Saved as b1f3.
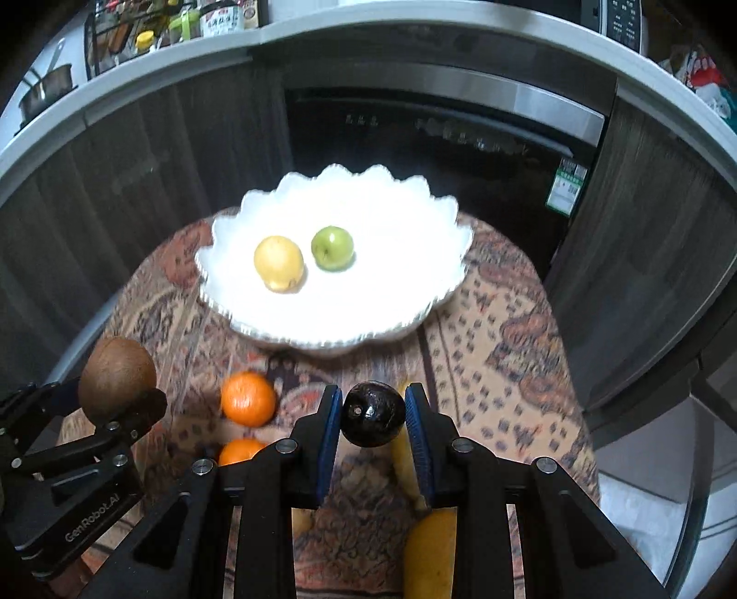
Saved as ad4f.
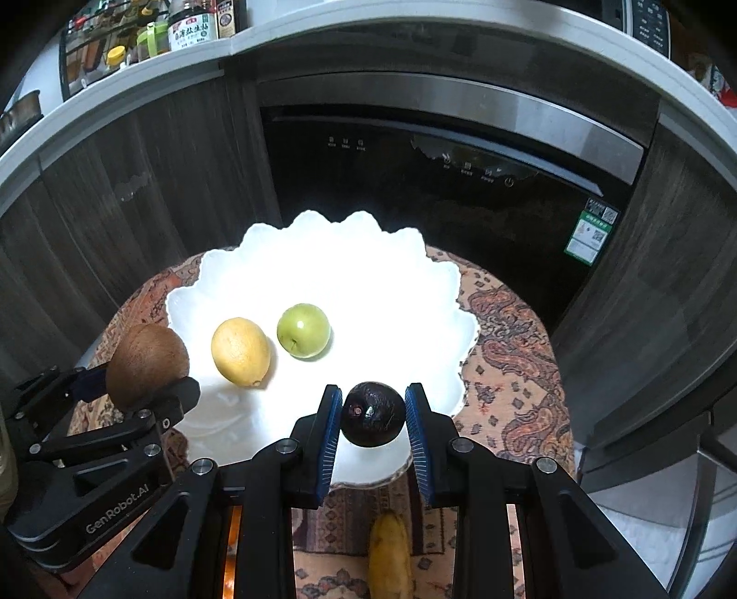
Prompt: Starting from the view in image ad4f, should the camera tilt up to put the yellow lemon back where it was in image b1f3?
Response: no

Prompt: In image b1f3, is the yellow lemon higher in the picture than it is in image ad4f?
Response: yes

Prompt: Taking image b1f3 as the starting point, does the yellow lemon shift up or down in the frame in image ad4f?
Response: down

